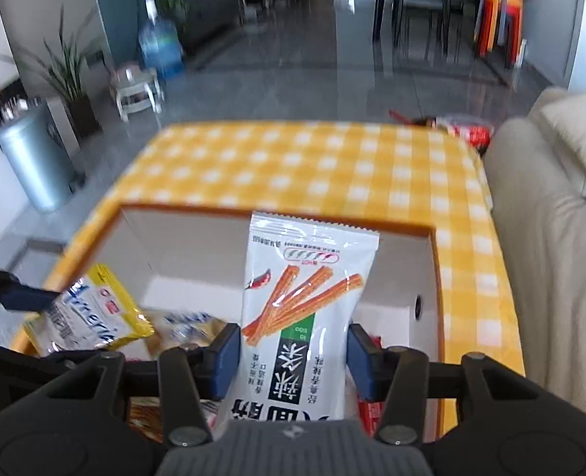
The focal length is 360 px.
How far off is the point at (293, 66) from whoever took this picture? It's about 206.8 cm away.
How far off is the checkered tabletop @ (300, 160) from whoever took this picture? It's about 54.2 cm away.
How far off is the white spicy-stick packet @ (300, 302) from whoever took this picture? It's about 14.3 cm away.
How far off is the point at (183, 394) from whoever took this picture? It's about 7.0 cm away.
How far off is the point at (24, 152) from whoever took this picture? It's about 103.5 cm away.
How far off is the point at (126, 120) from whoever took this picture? It's about 171.4 cm away.
